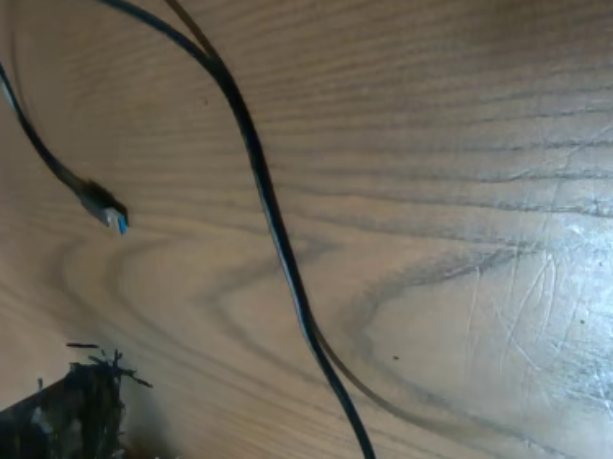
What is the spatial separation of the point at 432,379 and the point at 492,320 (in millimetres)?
42

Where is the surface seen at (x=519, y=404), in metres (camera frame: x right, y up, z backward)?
(0.074, -0.061, -0.177)

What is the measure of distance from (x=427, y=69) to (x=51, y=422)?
13.1cm

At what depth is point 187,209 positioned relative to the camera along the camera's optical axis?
0.900ft

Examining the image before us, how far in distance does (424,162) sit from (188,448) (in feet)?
0.988

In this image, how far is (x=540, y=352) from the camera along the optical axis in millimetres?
164

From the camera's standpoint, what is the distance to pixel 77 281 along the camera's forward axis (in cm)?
40.8

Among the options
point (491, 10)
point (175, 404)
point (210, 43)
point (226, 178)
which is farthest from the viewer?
point (175, 404)

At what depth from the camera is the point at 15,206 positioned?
1.439ft

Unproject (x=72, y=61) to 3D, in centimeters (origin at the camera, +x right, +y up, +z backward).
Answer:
(-12.4, 9.1, -29.9)

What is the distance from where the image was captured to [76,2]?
27.6 centimetres

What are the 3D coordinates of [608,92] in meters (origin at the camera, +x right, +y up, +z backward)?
(0.076, 0.035, -0.124)

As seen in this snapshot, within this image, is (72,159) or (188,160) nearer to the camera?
(188,160)

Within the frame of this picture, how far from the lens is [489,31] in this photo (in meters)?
0.140

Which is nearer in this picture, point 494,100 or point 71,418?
point 71,418

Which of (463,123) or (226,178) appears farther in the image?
(226,178)

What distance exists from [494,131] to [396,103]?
0.113 feet

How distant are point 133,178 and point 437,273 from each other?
0.187 metres

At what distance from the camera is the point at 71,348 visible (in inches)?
18.70

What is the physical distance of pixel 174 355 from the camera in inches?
13.62

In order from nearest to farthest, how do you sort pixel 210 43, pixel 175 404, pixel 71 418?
pixel 71 418 → pixel 210 43 → pixel 175 404

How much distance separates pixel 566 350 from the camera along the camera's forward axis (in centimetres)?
15.8
